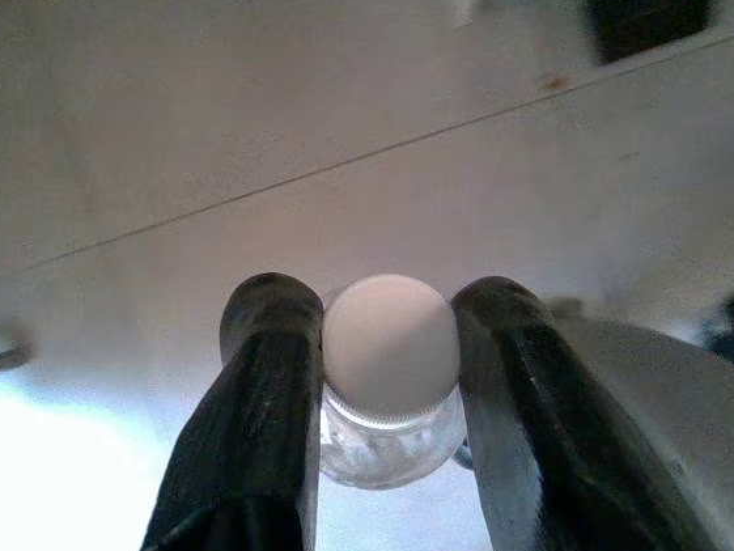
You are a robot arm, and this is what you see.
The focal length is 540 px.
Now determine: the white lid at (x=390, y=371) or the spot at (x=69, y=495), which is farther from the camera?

spot at (x=69, y=495)

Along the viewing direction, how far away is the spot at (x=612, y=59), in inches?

23.8

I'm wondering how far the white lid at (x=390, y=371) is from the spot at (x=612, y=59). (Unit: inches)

25.1

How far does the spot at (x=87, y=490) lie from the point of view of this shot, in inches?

30.8

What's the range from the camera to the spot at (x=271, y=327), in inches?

3.1

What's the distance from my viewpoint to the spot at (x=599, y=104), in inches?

24.2

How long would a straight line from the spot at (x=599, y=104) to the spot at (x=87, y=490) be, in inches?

34.5

